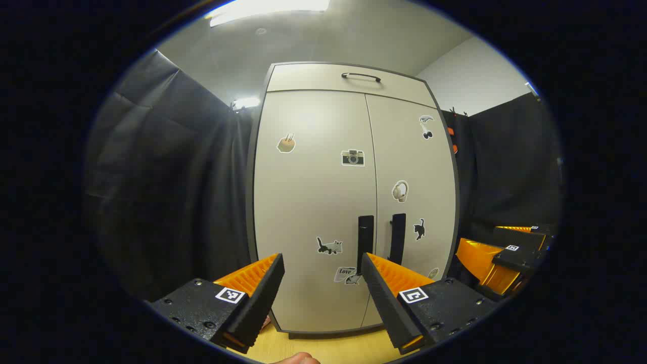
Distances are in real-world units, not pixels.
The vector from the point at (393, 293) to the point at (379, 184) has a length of 27.3 cm.
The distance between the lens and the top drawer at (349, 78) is 35.0 cm.
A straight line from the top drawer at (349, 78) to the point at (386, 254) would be 51.2 cm long.
